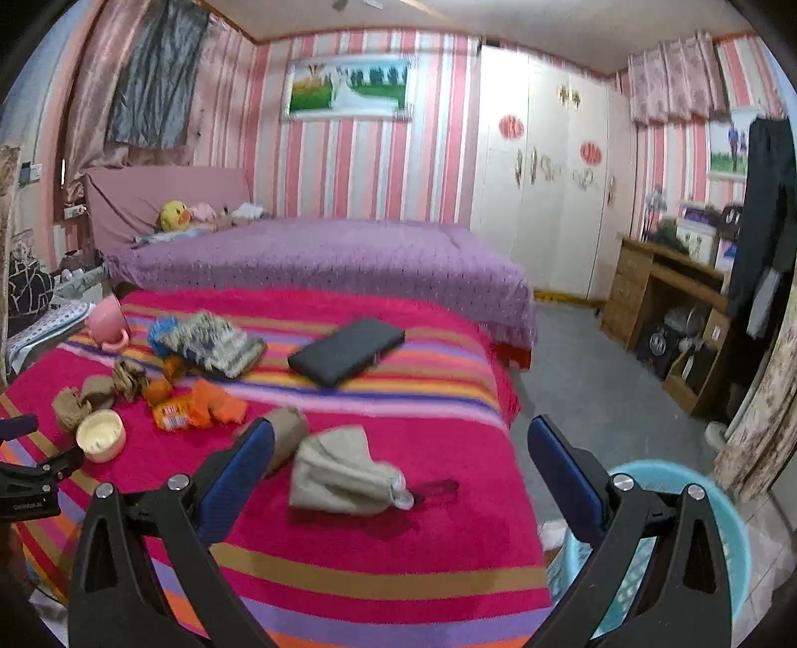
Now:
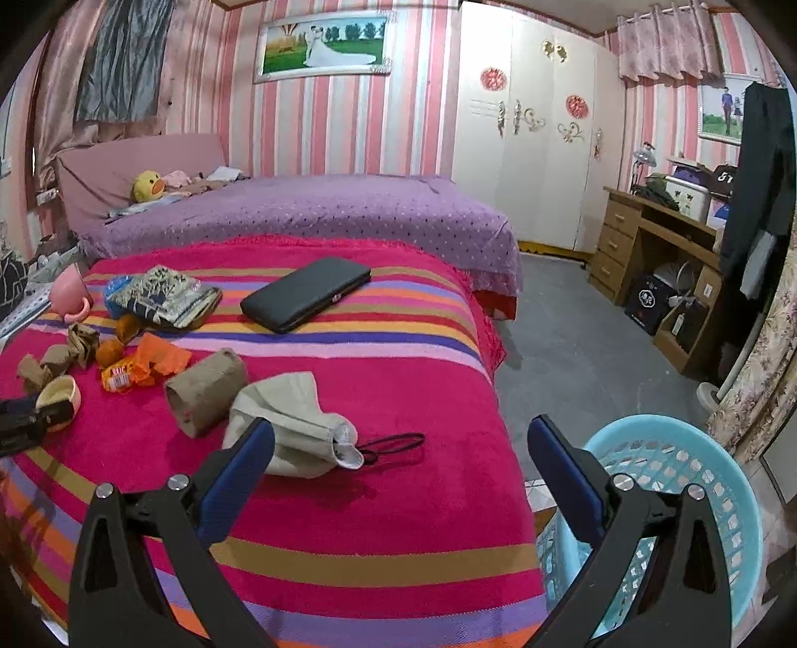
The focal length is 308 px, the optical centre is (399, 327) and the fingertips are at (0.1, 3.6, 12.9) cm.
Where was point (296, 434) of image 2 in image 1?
[355, 479]
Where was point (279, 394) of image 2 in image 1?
[336, 445]
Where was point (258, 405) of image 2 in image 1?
[319, 454]
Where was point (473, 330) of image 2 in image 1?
[494, 389]
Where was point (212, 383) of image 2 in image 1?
[282, 437]
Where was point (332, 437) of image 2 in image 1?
[390, 484]
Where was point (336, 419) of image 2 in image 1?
[389, 469]
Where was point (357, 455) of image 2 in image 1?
[409, 497]
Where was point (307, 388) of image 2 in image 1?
[360, 441]
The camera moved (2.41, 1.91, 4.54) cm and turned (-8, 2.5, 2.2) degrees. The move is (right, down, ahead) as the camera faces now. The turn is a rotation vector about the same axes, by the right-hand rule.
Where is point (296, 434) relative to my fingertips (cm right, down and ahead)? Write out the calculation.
Same point in image 1: (355, 479)
Lens distortion: too large to triangulate
Depth ~ 15.4 cm
Right of the camera ~ -5.6 cm
Down from the camera ~ 5.8 cm
Offset = (right, down, depth) - fingertips = (-5.6, 5.8, 15.4) - (0.1, 3.6, 12.9) = (-5.7, 2.2, 2.5) cm
Between the fingers? no
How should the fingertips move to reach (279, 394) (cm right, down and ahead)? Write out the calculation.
Same point in image 1: (336, 445)
Lens distortion: too large to triangulate
Depth ~ 18.5 cm
Right of the camera ~ -7.8 cm
Down from the camera ~ 4.3 cm
Offset = (right, down, depth) - fingertips = (-7.8, 4.3, 18.5) - (0.1, 3.6, 12.9) = (-7.9, 0.7, 5.6) cm
Between the fingers? no
